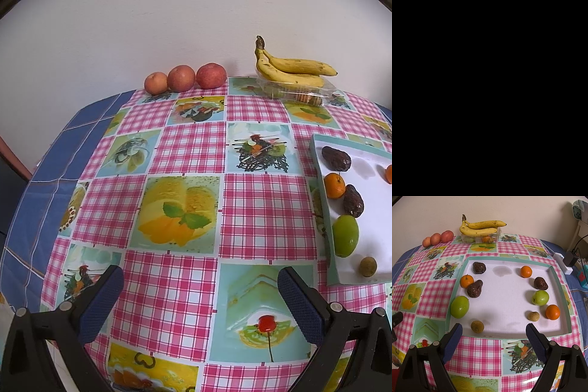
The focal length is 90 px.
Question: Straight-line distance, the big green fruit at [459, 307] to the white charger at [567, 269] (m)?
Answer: 0.404 m

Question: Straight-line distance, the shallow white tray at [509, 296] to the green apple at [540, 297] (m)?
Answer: 0.078 m

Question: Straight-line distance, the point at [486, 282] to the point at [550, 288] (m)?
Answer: 0.195 m

